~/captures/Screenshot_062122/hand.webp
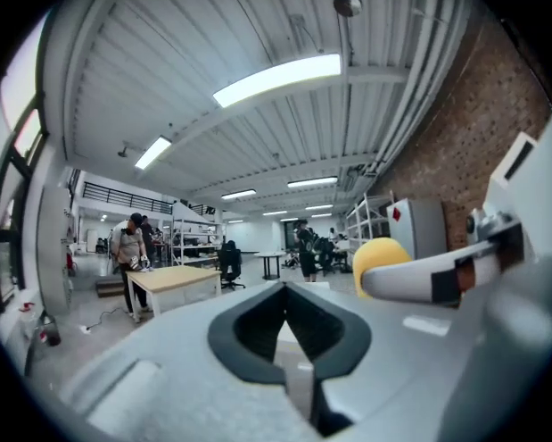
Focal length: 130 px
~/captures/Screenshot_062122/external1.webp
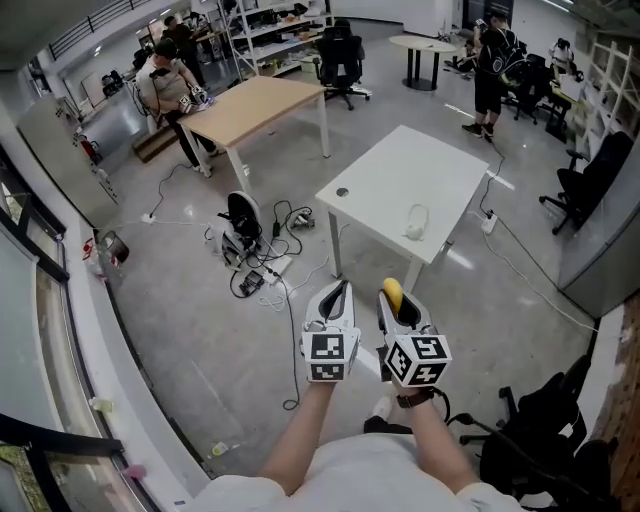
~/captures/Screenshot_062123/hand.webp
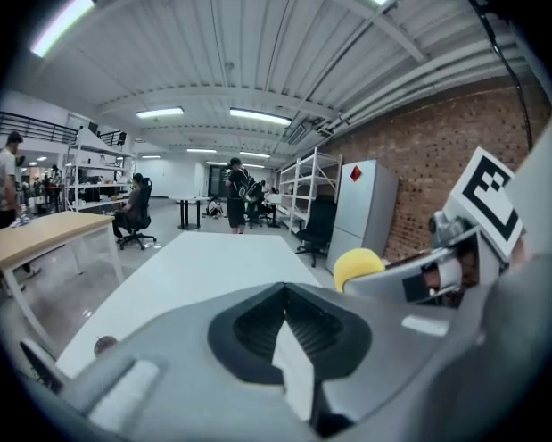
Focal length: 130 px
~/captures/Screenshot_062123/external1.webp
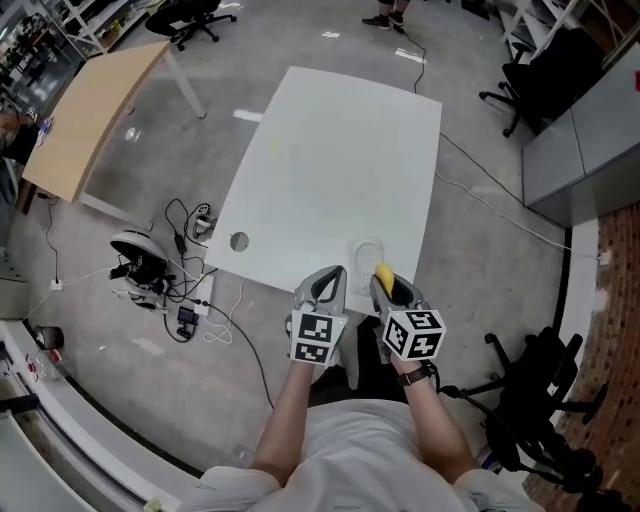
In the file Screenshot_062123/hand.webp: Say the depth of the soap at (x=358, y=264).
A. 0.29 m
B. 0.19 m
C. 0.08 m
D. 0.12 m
D
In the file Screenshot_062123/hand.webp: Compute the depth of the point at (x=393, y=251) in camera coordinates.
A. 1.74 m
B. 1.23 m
B
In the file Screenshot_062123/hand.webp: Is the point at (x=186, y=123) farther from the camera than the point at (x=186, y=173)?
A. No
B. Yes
A
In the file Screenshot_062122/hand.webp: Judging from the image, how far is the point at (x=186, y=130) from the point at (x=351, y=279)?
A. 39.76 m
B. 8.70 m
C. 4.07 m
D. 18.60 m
C
